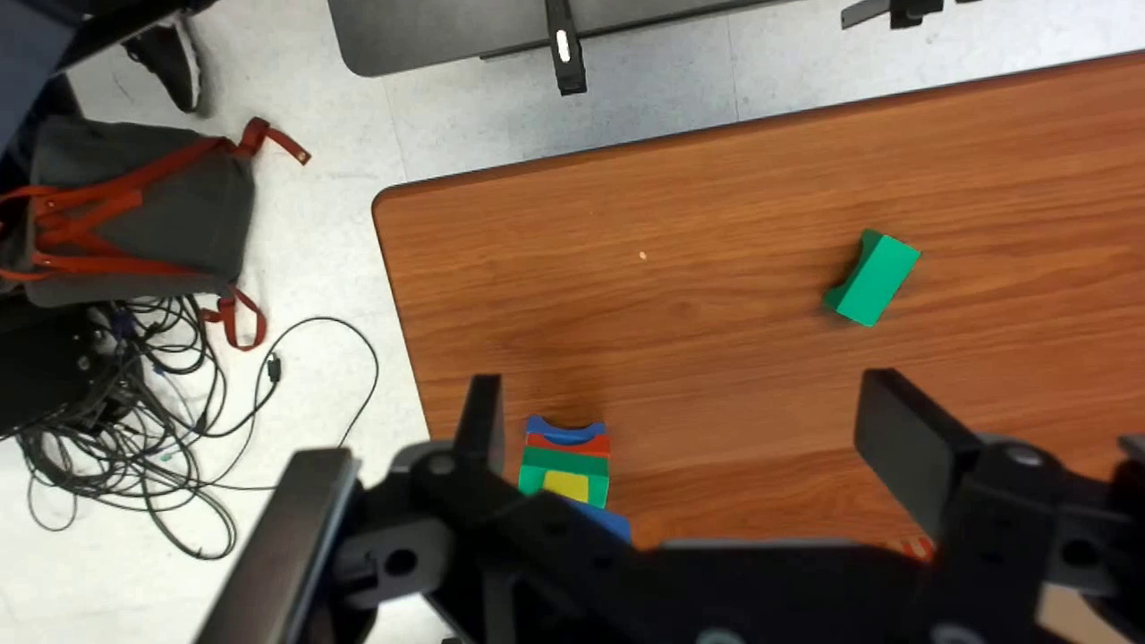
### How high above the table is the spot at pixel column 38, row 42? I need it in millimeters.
232

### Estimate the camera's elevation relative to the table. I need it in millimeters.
475

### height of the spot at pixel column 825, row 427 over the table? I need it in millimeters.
0

